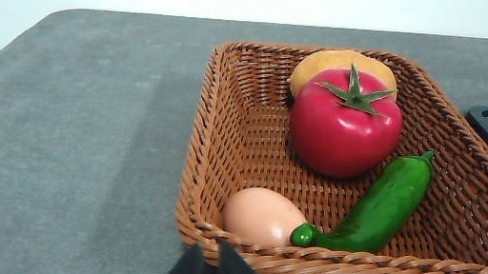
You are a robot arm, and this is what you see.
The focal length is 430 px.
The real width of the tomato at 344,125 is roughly 8.1 centimetres.
